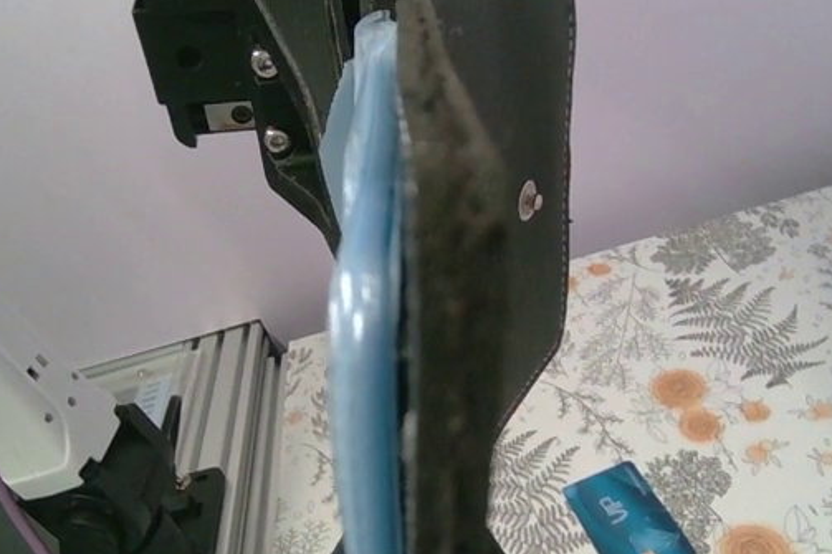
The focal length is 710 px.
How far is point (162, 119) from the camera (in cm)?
63.9
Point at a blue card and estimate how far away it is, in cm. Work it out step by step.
Position in the image: (627, 520)
Edges: (592, 543), (660, 503)
Size in pixels = √((660 − 592)² + (543 − 503)²) = 79 px
True size ≈ 5.3 cm
Depth = focal length × true size ÷ size in pixels = 710 × 5.3 ÷ 79 = 47.6 cm
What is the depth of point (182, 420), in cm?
67.5
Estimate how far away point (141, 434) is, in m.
0.46
